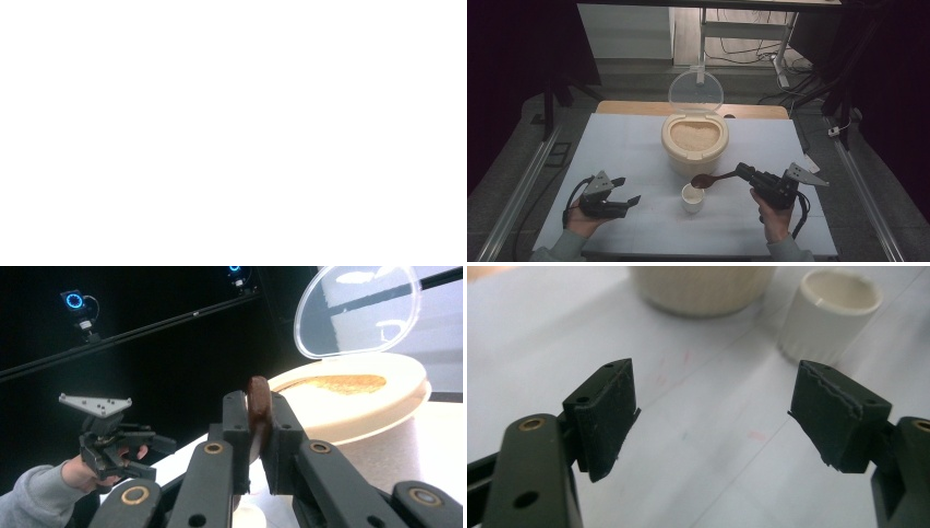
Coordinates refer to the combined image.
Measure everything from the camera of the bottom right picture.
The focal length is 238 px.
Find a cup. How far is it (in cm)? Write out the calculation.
Location: (832, 312)
Opposite edges: (793, 302), (859, 333)
Span in pixels = sqrt((859 - 793)^2 + (333 - 302)^2) = 73 px
Actual span ≈ 5.9 cm
Depth = focal length * actual span / span in pixels = 238 * 5.9 / 73 = 19.2 cm
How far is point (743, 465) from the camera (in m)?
0.179
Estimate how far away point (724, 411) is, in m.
0.205
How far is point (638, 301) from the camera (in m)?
0.286
